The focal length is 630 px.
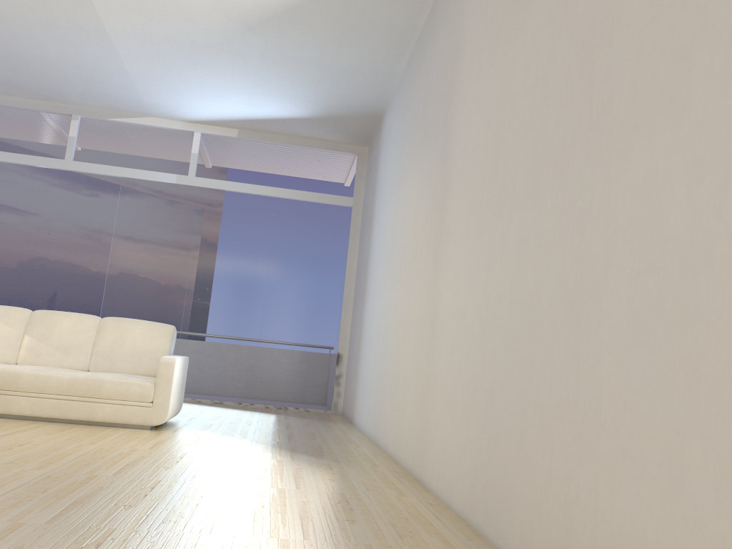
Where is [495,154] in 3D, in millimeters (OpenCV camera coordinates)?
(613, -569, 3011)

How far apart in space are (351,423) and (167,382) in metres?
2.67

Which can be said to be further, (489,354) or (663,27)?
(489,354)

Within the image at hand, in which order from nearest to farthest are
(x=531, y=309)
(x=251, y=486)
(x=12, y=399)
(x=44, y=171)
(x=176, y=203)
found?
(x=531, y=309), (x=251, y=486), (x=12, y=399), (x=176, y=203), (x=44, y=171)

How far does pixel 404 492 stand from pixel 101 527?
1629 millimetres

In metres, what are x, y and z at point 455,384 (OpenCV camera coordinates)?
(0.46, 0.56, 3.22)

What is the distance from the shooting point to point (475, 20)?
366 centimetres

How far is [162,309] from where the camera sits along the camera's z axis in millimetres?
8023

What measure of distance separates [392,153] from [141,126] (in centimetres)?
395

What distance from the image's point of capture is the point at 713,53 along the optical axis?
1463mm

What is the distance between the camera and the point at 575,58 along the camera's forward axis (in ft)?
7.31

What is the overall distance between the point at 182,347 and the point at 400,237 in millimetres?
3938

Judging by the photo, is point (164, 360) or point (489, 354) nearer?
point (489, 354)

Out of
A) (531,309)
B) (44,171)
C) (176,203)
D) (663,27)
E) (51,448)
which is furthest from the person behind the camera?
(44,171)

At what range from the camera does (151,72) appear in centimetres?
693

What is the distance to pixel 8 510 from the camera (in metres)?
2.30

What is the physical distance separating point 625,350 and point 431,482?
203 cm

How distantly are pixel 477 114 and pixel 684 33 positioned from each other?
1832mm

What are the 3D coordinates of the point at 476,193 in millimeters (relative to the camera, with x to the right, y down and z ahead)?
(565, -415, 3245)

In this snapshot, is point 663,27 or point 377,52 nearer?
point 663,27

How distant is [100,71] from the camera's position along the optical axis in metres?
7.04

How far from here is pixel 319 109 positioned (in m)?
7.50

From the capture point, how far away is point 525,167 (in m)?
2.59
